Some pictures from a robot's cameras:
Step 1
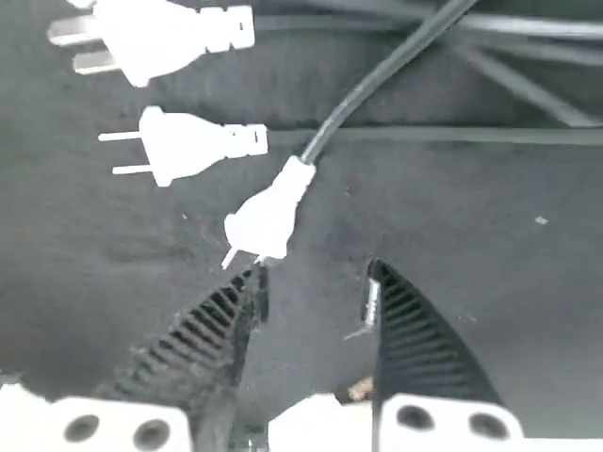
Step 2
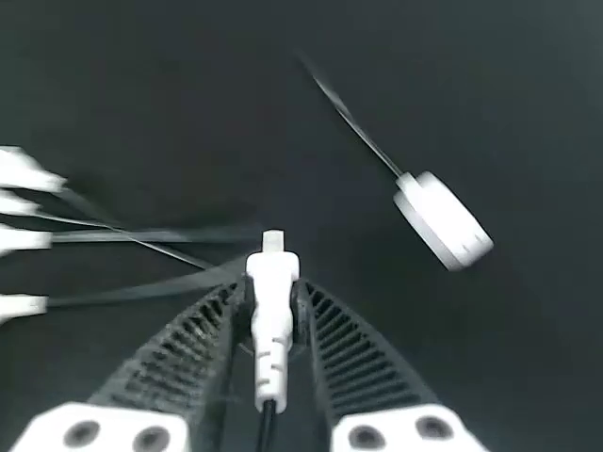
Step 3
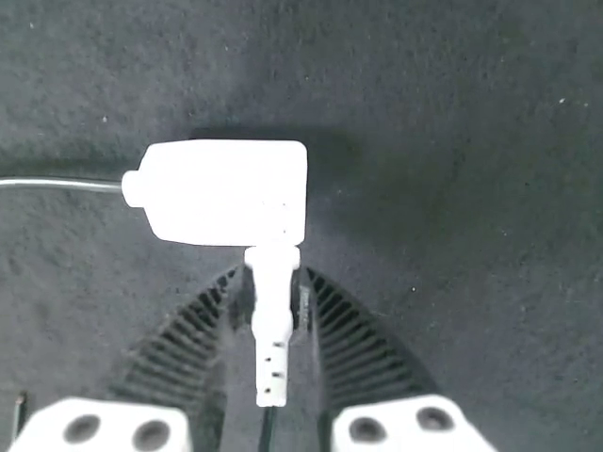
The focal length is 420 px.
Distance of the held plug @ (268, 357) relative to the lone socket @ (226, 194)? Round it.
5 cm
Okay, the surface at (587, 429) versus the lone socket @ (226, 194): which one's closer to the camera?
the lone socket @ (226, 194)
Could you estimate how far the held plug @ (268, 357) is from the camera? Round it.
12 cm
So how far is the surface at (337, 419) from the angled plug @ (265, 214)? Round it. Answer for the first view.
15 cm
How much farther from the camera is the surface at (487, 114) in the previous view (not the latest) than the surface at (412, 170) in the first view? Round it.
17 cm
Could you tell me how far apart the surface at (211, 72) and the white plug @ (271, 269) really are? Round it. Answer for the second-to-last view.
21 cm
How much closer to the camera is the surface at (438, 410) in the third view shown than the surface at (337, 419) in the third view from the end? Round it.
17 cm
